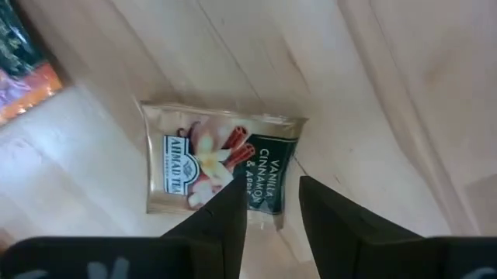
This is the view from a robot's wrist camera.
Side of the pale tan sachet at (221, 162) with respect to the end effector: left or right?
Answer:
left
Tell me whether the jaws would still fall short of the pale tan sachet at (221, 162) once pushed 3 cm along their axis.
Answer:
No.
